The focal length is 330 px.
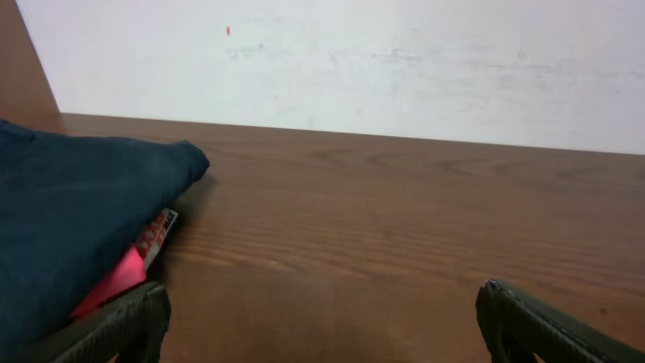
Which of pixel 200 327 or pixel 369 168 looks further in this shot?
pixel 369 168

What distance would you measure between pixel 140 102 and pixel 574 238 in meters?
0.722

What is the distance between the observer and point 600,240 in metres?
0.385

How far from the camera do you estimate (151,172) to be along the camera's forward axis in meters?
0.307

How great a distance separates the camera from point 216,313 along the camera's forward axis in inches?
10.92

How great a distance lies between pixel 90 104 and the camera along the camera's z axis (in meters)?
0.627

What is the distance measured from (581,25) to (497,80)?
0.442 feet

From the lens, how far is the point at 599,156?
589 millimetres

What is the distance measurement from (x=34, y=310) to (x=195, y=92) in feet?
1.601

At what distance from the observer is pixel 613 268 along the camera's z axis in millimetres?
346

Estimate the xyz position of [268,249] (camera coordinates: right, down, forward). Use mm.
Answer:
(-60, 71, 346)

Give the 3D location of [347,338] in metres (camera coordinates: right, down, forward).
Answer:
(0.018, 0.126, 0.265)

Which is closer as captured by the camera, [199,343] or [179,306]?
[199,343]

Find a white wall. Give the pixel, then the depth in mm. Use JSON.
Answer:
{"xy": [404, 61], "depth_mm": 545}

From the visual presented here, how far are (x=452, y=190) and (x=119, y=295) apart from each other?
410 millimetres

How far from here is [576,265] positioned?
1.143 feet

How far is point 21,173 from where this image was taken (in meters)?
0.287

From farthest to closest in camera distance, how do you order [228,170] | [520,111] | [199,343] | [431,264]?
1. [520,111]
2. [228,170]
3. [431,264]
4. [199,343]
